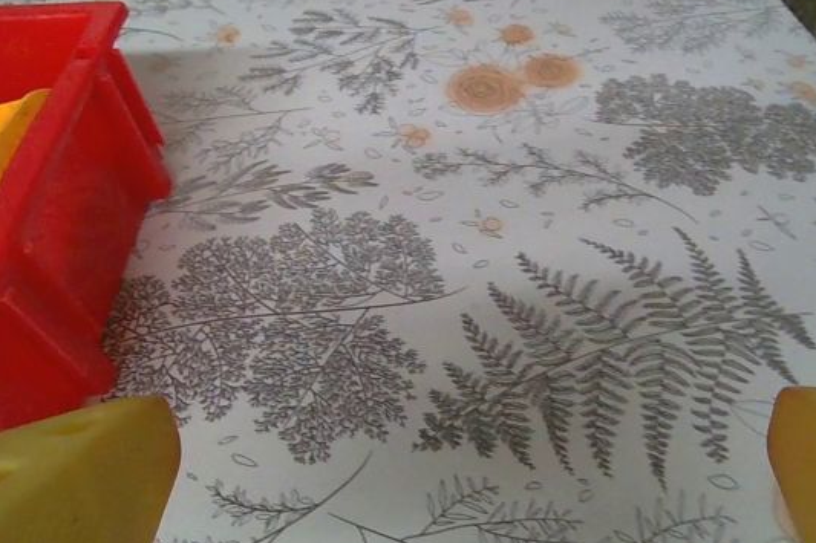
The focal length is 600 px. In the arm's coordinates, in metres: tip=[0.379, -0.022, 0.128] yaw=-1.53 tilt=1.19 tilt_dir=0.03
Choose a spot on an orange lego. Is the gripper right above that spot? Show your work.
Orange lego: at (3, 135)
Going straight down, the gripper lands: below the image
Offset right in the image ≈ -0.152 m
Offset up in the image ≈ 0.111 m
Image right, in the arm's axes = (cos(yaw), sin(yaw)) = (cos(-1.53), sin(-1.53)) = (0.041, -0.999)
Image up, in the arm's axes = (-sin(yaw), cos(yaw)) = (0.999, 0.041)
Move = offset right × image right + offset up × image up = -0.152 × (0.041, -0.999) + 0.111 × (0.999, 0.041) = (0.105, 0.156) m
Target = tip + move = (0.379, -0.022) + (0.105, 0.156) = (0.484, 0.134) m
Length of the move = √(0.105² + 0.156²) = 0.188 m
Lined up (within 0.02 m)? 0.188 ≥ 0.02, so no
